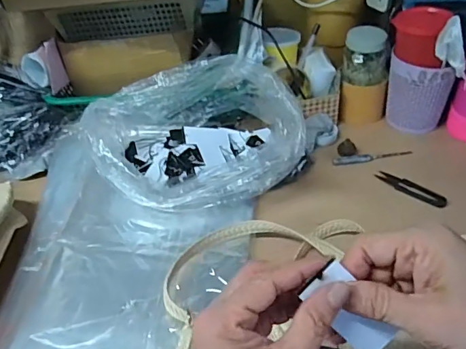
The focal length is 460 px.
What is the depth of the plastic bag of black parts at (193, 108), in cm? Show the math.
Edge pixels: (78, 129), (305, 129)
Real size across the line of sight ≈ 30.8 cm
Apparent size = 305 - 78 = 227 px
Depth = focal length · real size / apparent size = 460 · 30.8 / 227 = 62.4 cm
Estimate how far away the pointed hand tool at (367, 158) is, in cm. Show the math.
Edge pixels: (332, 161), (412, 152)
Real size across the line of sight ≈ 11.9 cm
Apparent size = √((412 - 332)² + (161 - 152)²) = 81 px
Depth = focal length · real size / apparent size = 460 · 11.9 / 81 = 67.6 cm
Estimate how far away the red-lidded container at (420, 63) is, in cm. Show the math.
Edge pixels: (425, 6), (417, 134)
Real size across the line of sight ≈ 19.0 cm
Apparent size = √((425 - 417)² + (134 - 6)²) = 128 px
Depth = focal length · real size / apparent size = 460 · 19.0 / 128 = 68.3 cm
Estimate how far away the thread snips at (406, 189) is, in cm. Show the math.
Edge pixels: (376, 173), (446, 206)
Real size across the line of sight ≈ 10.5 cm
Apparent size = √((446 - 376)² + (206 - 173)²) = 77 px
Depth = focal length · real size / apparent size = 460 · 10.5 / 77 = 62.7 cm
